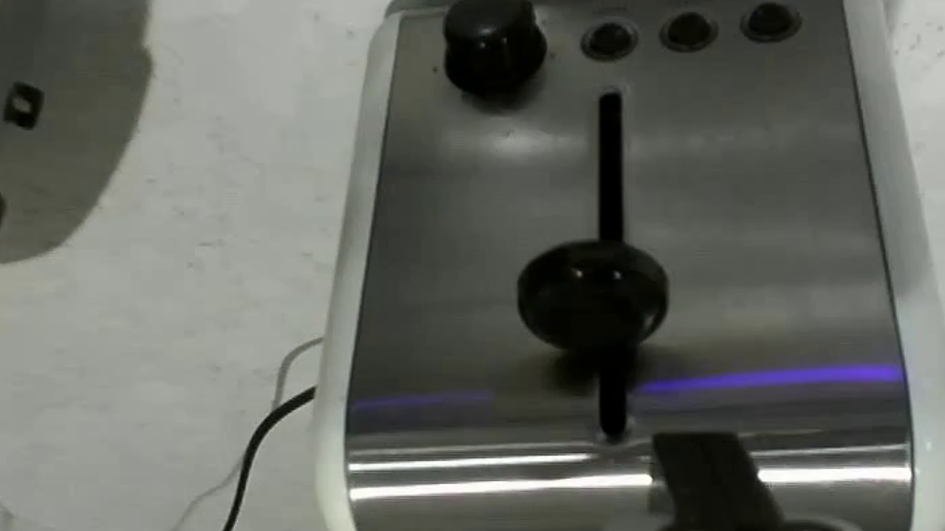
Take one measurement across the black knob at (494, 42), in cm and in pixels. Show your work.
Physical span ≈ 2.8 cm
Edges: (447, 44), (545, 40)
Apparent span = √((545 − 447)² + (44 − 40)²) = 98 px
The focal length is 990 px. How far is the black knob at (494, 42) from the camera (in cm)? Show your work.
Distance = focal length × physical span ÷ apparent span = 990 × 2.8 ÷ 98 = 28.3 cm
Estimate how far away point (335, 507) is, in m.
0.247
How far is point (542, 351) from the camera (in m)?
0.240
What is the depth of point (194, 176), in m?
0.411
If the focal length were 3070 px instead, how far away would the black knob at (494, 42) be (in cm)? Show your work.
Distance = focal length × physical span ÷ apparent span = 3070 × 2.8 ÷ 98 = 87.7 cm
